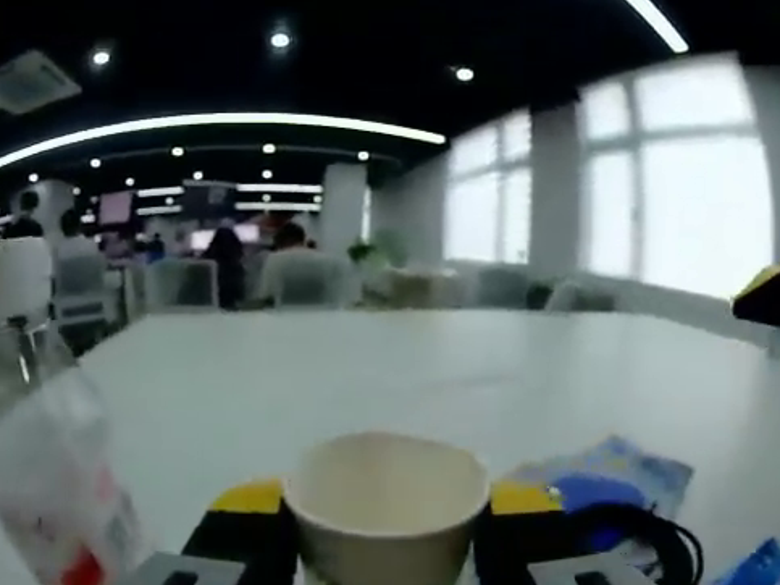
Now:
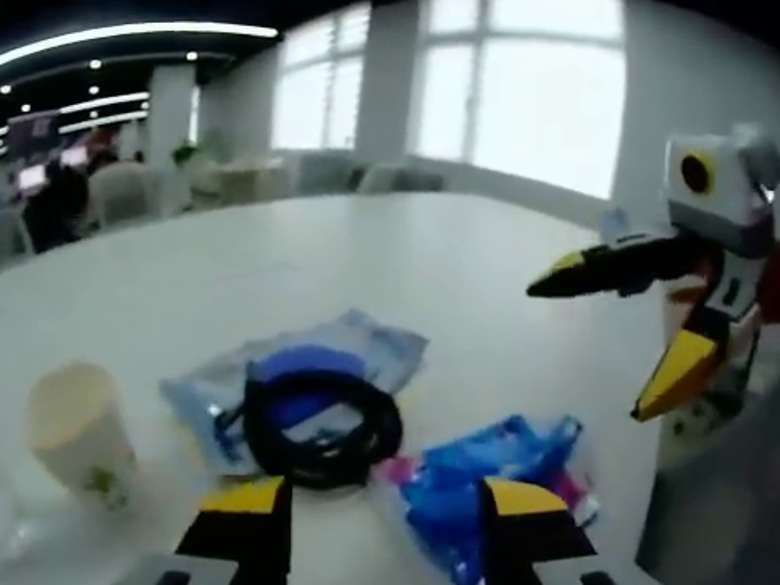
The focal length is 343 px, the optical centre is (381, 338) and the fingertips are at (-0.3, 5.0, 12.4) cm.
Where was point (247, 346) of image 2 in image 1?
[524, 469]
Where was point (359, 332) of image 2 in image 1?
[628, 460]
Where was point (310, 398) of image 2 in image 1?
[609, 530]
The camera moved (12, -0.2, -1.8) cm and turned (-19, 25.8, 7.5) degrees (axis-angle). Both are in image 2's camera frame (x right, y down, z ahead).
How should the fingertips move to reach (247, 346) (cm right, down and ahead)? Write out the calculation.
In image 1: (524, 469)
Lens distortion: too large to triangulate
Depth by eye: about 29.7 cm
Right of the camera: about -12.2 cm
Down from the camera: about 0.7 cm
From the fingertips = (right, down, depth) - fingertips = (-12.2, 0.7, 29.7) - (-0.3, 5.0, 12.4) = (-11.9, -4.3, 17.3) cm
Between the fingers? no
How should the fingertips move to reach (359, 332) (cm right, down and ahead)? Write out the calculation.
In image 1: (628, 460)
Lens distortion: too large to triangulate
Depth by eye: about 33.9 cm
Right of the camera = (x - centre x) * depth / focal length = (359 - 381) * 33.9 / 343 = -2.2 cm
Down from the camera = (y - centre y) * depth / focal length = (332 - 338) * 33.9 / 343 = -0.6 cm
From the fingertips = (right, down, depth) - fingertips = (-2.2, -0.6, 33.9) - (-0.3, 5.0, 12.4) = (-1.9, -5.6, 21.5) cm
Between the fingers? no
